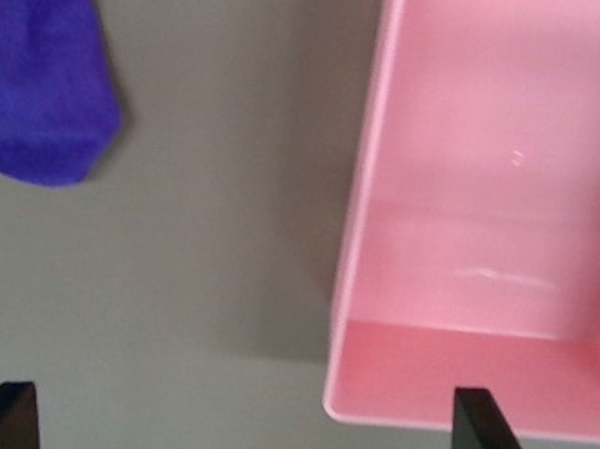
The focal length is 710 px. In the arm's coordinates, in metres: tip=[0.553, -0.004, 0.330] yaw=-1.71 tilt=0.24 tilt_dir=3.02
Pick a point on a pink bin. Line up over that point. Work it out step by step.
Pink bin: pixel (591, 104)
Going straight down, the gripper lands at: (274, 65)
Offset right in the picture ≈ 0.217 m
Offset up in the picture ≈ -0.030 m
Picture right, in the arm's axes = (cos(yaw), sin(yaw)) = (cos(-1.71), sin(-1.71)) = (-0.139, -0.990)
Picture up, in the arm's axes = (-sin(yaw), cos(yaw)) = (0.990, -0.139)
Move = offset right × picture right + offset up × picture up = 0.217 × (-0.139, -0.990) + (-0.030) × (0.990, -0.139) = (-0.060, -0.211) m
Target = tip + move = (0.553, -0.004) + (-0.060, -0.211) = (0.493, -0.215) m
Distance to move = √((-0.060)² + (-0.211)²) = 0.219 m
Lined up before the move (within 0.02 m)? 0.219 ≥ 0.02, so no
